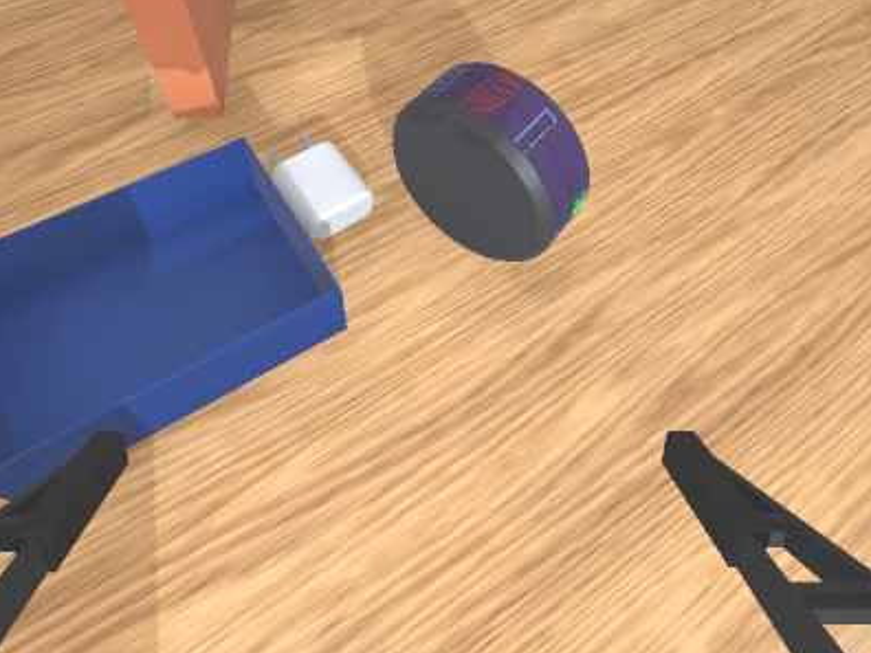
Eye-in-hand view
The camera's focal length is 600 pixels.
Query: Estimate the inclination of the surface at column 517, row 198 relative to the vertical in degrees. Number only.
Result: 1
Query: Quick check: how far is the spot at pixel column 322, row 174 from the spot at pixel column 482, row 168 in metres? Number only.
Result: 0.087
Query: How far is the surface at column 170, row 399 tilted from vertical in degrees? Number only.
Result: 0
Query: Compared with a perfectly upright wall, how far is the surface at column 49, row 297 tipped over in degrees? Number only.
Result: 89
